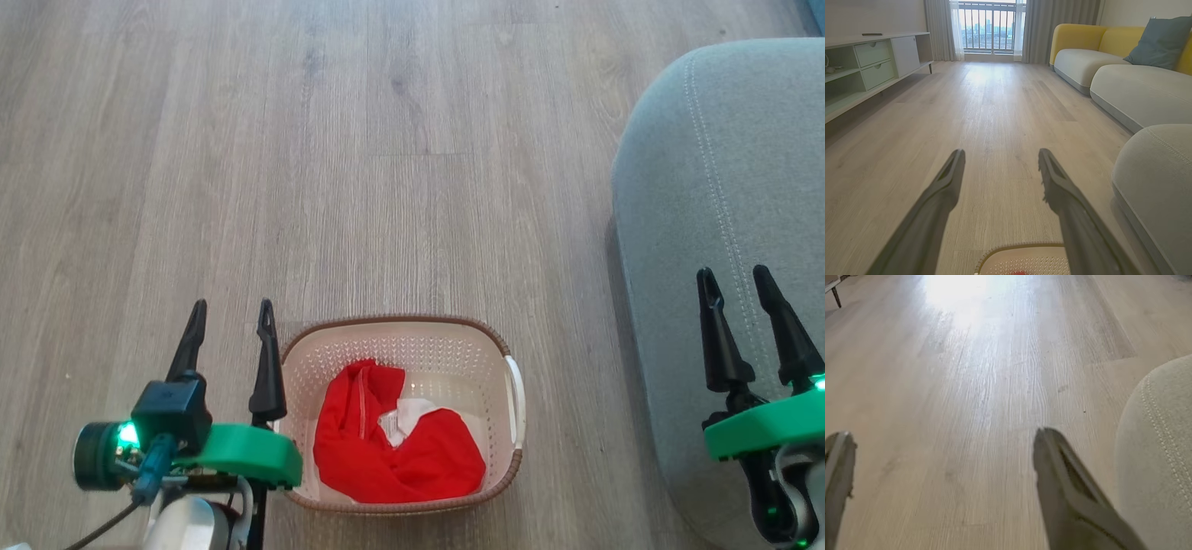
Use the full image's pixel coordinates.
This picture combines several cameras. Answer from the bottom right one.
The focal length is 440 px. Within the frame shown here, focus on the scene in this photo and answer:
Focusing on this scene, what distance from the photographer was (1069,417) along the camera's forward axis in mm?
1094

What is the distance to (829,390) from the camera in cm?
152.3

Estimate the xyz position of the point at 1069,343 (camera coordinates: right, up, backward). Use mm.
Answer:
(189, 219, -1457)

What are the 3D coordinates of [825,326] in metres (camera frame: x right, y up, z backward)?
(-0.992, 0.460, -2.287)

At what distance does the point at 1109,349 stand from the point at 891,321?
3.863ft

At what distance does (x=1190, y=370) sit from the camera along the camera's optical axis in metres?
0.48

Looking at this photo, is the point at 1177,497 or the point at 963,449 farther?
the point at 963,449

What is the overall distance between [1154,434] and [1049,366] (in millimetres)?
934

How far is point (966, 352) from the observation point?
156.4cm

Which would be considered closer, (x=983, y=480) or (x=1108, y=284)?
(x=983, y=480)

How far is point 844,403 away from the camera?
1.40 meters

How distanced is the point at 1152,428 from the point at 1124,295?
141.3cm

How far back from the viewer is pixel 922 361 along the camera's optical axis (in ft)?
5.16

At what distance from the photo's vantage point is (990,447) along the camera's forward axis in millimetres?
1053

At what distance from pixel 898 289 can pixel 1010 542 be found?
2195 mm

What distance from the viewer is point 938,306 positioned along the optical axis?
7.014ft
